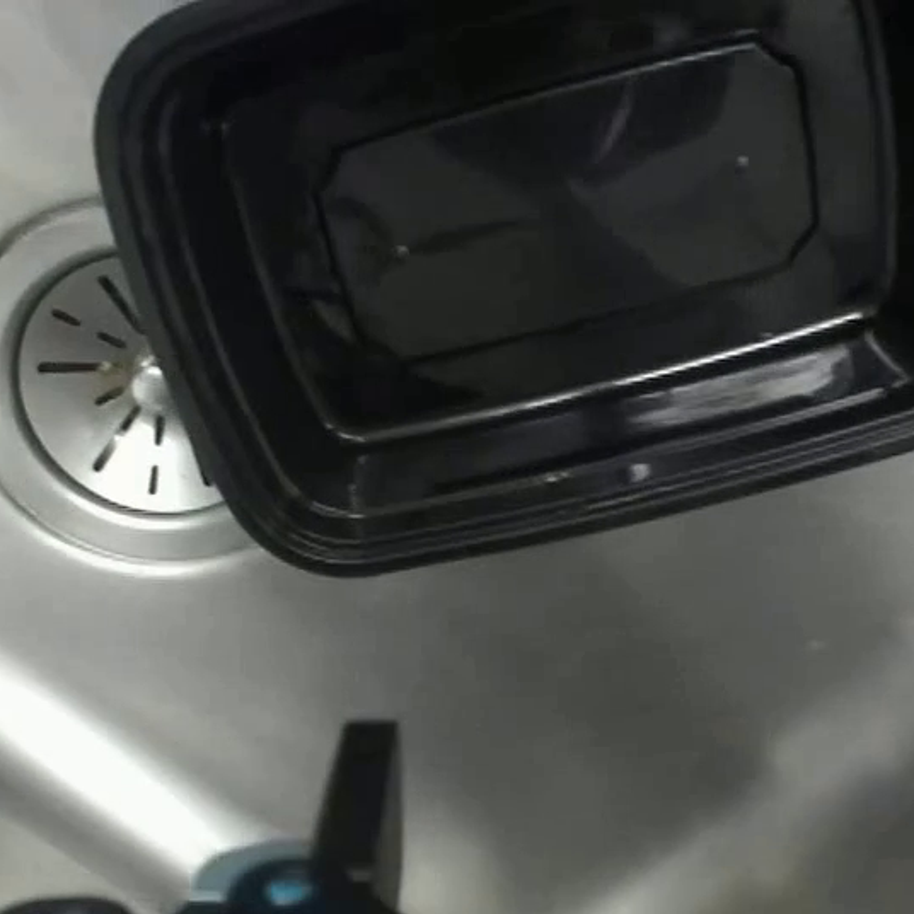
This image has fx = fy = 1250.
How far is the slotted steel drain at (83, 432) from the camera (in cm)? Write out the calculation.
True size ≈ 9.9 cm
Edge pixels: (3, 250), (140, 560)
Size in the image = √((140 - 3)² + (560 - 250)²) = 339 px
Distance from the camera = focal length × true size / size in the image = 1250 × 9.9 / 339 = 36.5 cm
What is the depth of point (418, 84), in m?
0.33
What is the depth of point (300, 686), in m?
0.42
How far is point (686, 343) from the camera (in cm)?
36.7
